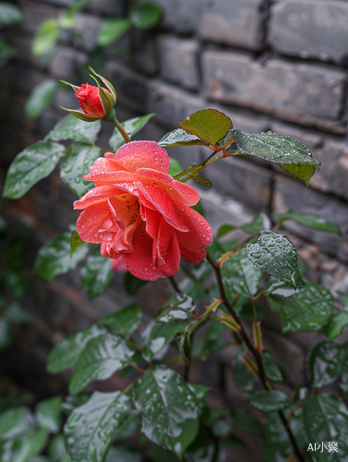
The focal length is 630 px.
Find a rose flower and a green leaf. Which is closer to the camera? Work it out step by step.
Rose flower: pixel (142, 213), depth ≈ 35.1 cm
Green leaf: pixel (167, 409), depth ≈ 44.6 cm
Compare the depths: 35.1 < 44.6
Closer: rose flower
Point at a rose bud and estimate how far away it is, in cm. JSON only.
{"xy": [93, 99], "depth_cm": 37.7}
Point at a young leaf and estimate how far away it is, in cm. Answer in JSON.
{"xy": [279, 152], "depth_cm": 33.9}
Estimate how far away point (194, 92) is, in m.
0.639
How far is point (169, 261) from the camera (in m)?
0.368
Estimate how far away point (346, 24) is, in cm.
48.2
